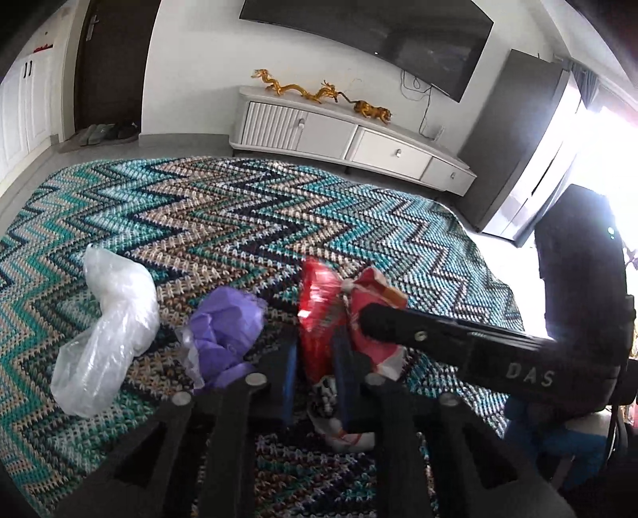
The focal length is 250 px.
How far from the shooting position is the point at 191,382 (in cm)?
9.9

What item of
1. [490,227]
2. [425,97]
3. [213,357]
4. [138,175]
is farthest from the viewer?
[490,227]

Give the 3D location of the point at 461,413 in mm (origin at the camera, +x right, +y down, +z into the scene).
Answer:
(45, 45, 56)

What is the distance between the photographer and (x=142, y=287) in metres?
0.097

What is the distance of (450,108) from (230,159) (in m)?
1.970

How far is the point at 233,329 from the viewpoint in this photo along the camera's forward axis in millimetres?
97

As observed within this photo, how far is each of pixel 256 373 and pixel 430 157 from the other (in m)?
1.717

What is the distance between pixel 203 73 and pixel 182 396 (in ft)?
4.870

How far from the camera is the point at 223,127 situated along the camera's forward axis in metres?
1.197

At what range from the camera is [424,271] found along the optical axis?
0.706ft

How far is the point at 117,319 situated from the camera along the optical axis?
7.6 centimetres

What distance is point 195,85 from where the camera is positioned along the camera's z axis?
0.941 metres

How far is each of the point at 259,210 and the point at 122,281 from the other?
0.422 feet

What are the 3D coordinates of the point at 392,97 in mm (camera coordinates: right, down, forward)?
(511, -1131, 1277)

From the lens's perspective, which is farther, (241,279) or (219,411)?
(241,279)

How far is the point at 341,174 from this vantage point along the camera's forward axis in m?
1.433

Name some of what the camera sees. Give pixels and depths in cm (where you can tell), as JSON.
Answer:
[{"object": "window", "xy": [598, 131]}, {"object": "zigzag blanket", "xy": [247, 208], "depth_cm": 19.6}, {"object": "red wrapper", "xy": [319, 315], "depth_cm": 11.8}]

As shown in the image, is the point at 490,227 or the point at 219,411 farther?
the point at 490,227
